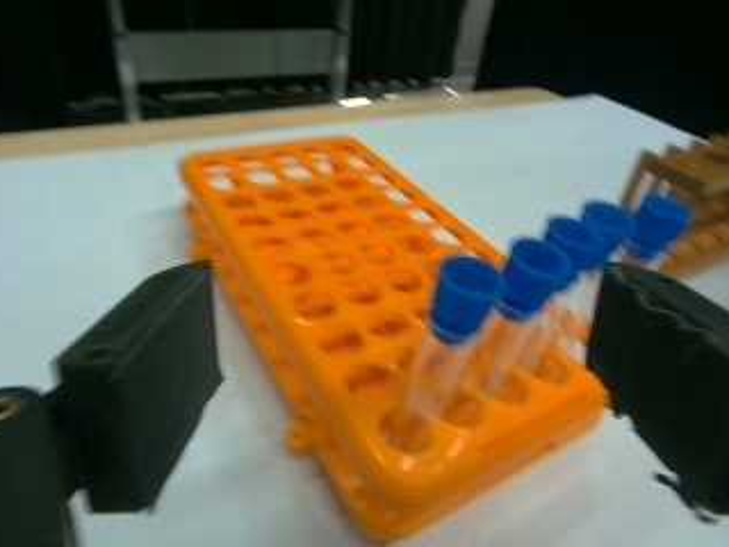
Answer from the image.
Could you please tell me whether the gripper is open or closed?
The gripper is open.
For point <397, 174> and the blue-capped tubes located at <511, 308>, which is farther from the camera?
point <397, 174>
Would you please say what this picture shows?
It shows a close-up view of an orange rack holding several blue-capped tubes on a white table, between two dark gripper fingers.
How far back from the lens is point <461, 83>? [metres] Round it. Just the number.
2.76
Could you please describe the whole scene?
An orange plastic rack with rows of round holes sits on a white tabletop, with clear, blue-capped tubes standing along its near end. Dark gripper fingers are visible at the left and right edges, and part of a brown wooden object appears at the right. Behind the table, the background is mostly dark, with some light-coloured metal framework.
